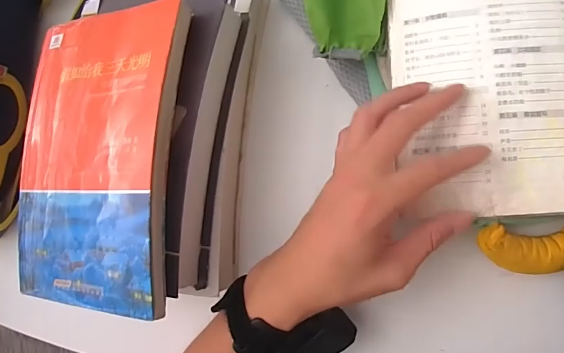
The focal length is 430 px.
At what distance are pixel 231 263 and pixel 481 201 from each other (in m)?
0.207

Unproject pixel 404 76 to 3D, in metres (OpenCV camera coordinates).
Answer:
(0.084, -0.072, 0.292)

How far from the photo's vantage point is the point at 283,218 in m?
0.350

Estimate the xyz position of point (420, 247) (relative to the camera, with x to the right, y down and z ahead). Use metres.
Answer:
(0.083, 0.043, 0.246)

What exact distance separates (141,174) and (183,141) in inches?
1.55

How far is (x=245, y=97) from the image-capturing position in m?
0.366

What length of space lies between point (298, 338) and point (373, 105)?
0.541ft

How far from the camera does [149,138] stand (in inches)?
10.11

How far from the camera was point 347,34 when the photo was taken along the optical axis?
1.011ft

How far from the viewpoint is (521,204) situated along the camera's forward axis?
0.249 meters

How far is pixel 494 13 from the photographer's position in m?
0.253

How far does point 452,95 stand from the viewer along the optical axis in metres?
0.249

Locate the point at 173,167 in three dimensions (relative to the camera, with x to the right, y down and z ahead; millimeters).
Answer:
(-74, -7, 281)

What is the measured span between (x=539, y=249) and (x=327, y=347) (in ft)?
0.572

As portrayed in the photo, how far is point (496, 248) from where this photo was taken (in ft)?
0.878

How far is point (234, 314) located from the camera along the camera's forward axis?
0.276 meters
